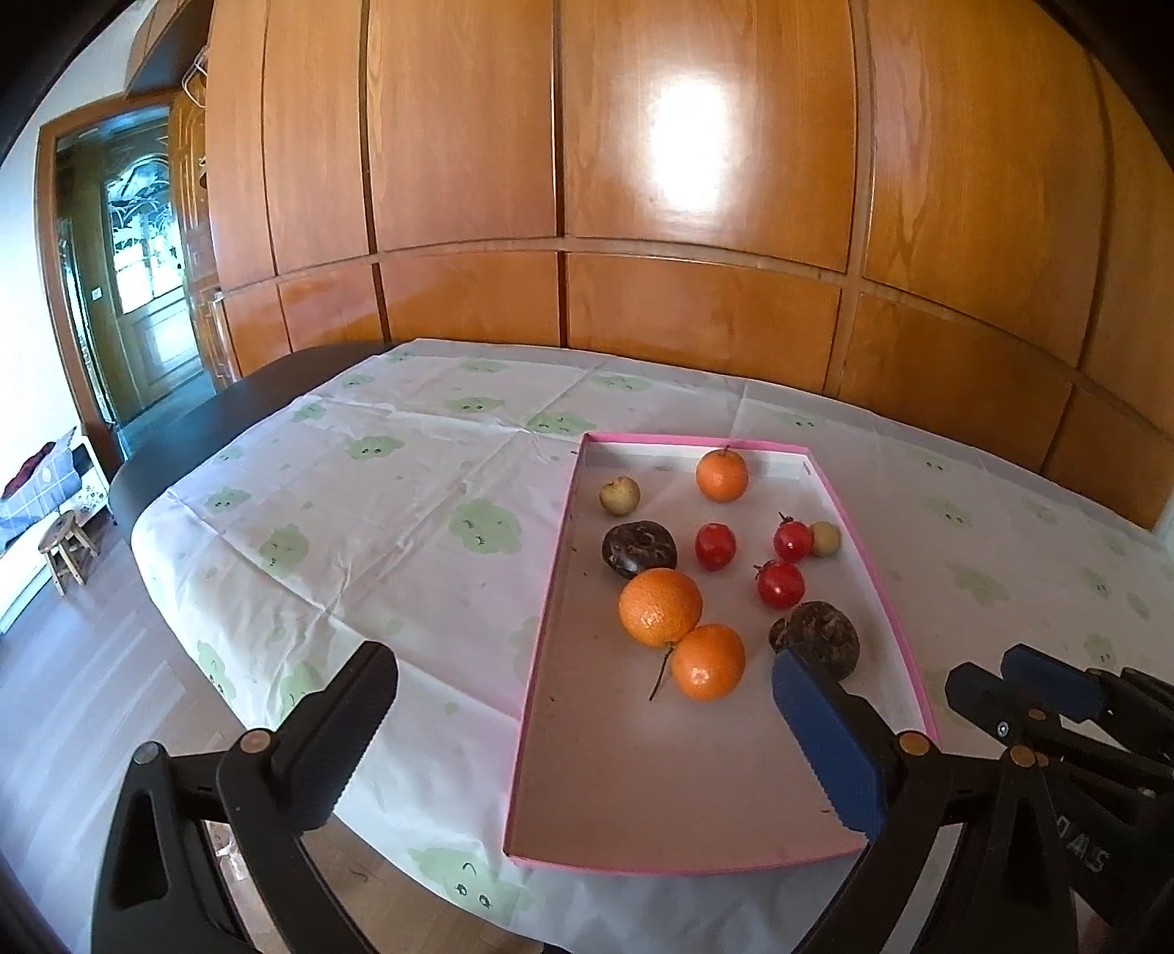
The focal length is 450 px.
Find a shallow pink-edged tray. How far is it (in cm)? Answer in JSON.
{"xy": [625, 783], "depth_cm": 16.9}
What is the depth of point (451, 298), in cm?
65.4
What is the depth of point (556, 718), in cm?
19.5
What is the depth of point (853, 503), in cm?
33.1
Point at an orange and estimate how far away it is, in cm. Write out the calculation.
Pixel: (658, 601)
Edges: (628, 633), (691, 579)
Apparent span = sqrt((691 - 628)^2 + (633 - 579)^2) = 83 px
Physical span: about 4.0 cm
Distance = focal length * physical span / apparent span = 450 * 4.0 / 83 = 21.7 cm
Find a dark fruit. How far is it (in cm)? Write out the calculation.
Pixel: (642, 544)
Edges: (603, 557), (673, 540)
Apparent span = sqrt((673 - 603)^2 + (557 - 540)^2) = 72 px
Physical span: about 4.2 cm
Distance = focal length * physical span / apparent span = 450 * 4.2 / 72 = 26.2 cm
